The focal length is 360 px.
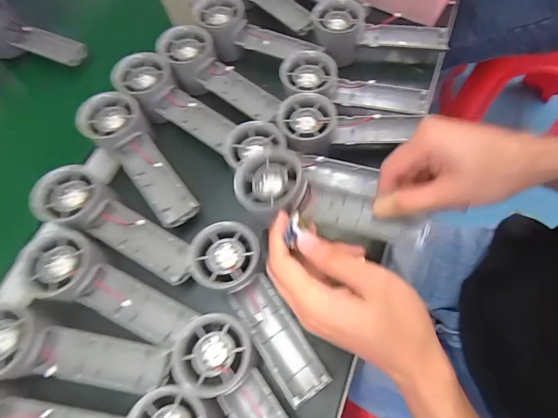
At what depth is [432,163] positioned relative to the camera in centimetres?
25.3

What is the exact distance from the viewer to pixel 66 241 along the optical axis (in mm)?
339

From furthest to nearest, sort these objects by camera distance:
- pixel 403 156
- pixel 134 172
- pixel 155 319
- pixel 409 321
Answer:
pixel 134 172 → pixel 155 319 → pixel 403 156 → pixel 409 321

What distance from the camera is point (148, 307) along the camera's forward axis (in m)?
0.33

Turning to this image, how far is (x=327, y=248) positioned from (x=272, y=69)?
0.28 m

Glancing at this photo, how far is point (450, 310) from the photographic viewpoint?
44.1 centimetres

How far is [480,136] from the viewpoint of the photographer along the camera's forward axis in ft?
0.82

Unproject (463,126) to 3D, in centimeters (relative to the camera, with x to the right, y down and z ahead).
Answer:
(13.6, -6.1, 25.5)

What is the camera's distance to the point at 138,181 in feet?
1.25

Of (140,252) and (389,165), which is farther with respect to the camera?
(140,252)

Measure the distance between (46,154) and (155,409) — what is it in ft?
2.34

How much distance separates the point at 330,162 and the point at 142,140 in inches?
7.68

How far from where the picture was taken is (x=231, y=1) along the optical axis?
1.439ft

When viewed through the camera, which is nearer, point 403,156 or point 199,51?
point 403,156

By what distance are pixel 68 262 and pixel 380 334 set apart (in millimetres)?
271

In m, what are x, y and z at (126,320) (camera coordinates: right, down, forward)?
(-0.130, 0.096, 0.327)

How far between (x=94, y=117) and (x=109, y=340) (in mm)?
223

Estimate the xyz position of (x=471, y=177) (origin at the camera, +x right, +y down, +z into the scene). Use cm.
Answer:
(13.7, -2.2, 24.6)

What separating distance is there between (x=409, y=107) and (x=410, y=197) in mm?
170

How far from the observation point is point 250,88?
0.42 meters

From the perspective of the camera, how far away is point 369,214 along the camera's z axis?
29.0 centimetres

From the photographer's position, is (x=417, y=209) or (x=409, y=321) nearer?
(x=409, y=321)

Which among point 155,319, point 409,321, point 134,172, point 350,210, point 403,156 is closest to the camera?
point 409,321
